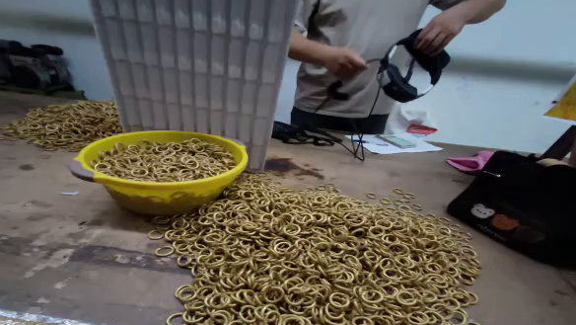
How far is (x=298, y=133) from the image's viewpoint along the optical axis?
1.11 meters

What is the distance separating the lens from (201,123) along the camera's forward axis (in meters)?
0.78

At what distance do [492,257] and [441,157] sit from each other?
2.065 feet

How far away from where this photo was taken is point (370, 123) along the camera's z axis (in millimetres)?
1338

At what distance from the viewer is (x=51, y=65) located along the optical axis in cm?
220.8

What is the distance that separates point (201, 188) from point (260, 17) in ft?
1.35

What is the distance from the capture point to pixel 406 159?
1059 mm

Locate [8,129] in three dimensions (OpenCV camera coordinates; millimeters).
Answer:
(-840, -123, 946)

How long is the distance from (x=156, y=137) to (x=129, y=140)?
0.06 m

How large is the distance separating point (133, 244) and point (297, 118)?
0.94 metres

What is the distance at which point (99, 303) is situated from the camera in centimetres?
35.7

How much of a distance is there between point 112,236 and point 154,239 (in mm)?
75

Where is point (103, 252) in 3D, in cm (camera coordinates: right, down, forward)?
(-30.4, 19.4, 45.9)

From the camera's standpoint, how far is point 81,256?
17.55 inches

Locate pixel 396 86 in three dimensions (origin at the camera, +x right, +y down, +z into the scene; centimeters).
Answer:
(27.4, -24.2, 89.4)

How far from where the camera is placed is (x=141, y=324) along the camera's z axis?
33.0 cm

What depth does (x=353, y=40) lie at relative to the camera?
113.3 centimetres

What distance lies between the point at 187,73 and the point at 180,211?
1.247 ft
